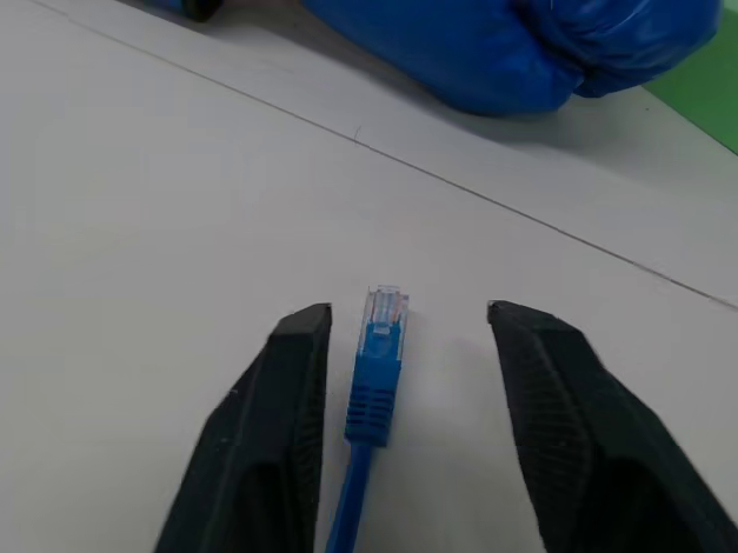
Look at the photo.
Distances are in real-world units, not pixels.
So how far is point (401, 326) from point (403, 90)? ~14.5 cm
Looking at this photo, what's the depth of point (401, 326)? 11.7 cm or so.
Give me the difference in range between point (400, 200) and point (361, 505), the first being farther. Estimated 7.7 cm.
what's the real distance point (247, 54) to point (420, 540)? Somewhere around 20.8 cm.
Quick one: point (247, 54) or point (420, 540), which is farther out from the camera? My answer is point (247, 54).
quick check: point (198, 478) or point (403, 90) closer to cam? Point (198, 478).
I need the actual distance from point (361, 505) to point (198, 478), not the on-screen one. Best guess: 4.5 cm.
